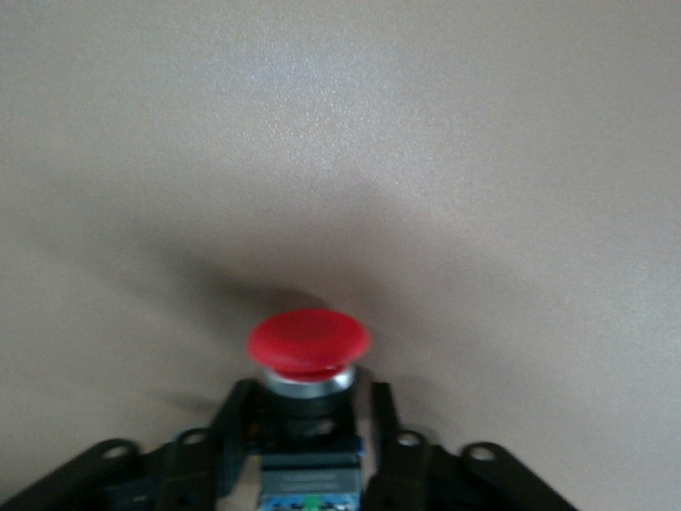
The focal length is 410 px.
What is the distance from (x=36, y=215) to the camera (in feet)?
0.463

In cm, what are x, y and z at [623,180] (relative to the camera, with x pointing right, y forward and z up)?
(10.2, 14.9, 2.8)

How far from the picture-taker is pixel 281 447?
0.134 metres

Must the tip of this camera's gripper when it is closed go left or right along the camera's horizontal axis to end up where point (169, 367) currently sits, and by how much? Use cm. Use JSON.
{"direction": "left", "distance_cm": 5.4}

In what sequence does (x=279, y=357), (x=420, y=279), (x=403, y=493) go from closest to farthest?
(x=403, y=493) < (x=279, y=357) < (x=420, y=279)

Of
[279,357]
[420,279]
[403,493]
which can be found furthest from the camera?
[420,279]

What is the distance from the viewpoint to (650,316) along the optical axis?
0.520 ft

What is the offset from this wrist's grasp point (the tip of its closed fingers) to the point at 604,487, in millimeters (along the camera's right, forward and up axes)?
(120, 6, -36)

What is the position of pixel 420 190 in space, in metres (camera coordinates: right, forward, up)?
(0.028, 0.146, 0.024)

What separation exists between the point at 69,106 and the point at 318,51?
0.279 feet

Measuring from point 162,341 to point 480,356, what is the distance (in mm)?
120

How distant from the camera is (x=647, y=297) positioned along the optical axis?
15.7 centimetres

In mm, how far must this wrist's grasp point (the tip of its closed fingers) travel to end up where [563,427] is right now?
100

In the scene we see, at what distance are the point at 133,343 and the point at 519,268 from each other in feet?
0.477

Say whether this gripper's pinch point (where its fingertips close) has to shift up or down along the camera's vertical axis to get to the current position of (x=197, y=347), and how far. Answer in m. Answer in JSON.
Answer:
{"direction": "up", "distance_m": 0.026}

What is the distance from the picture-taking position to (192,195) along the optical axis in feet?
0.468

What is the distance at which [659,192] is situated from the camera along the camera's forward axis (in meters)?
0.151

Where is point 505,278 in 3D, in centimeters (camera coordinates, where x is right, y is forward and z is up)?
(6.1, 15.3, -0.8)

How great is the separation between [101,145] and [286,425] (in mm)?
112

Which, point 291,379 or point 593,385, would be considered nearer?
point 291,379

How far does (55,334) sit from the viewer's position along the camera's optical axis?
0.148 m

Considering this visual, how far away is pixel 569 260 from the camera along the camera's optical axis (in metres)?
0.153

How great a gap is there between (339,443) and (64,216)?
12.2cm

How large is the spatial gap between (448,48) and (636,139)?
76mm

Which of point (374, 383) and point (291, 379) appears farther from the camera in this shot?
point (374, 383)

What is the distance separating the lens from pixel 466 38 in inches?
5.45

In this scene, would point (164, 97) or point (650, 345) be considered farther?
point (650, 345)
